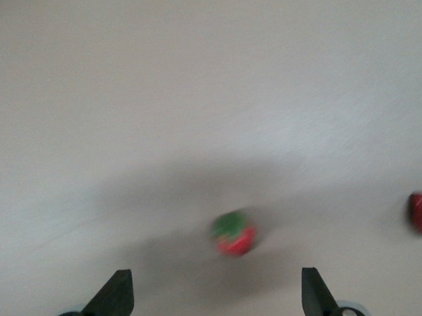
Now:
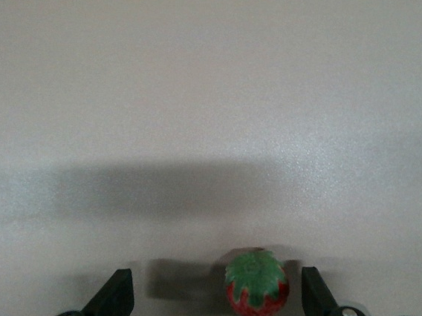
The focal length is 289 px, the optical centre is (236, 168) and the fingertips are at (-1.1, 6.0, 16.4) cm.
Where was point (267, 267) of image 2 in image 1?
[237, 219]
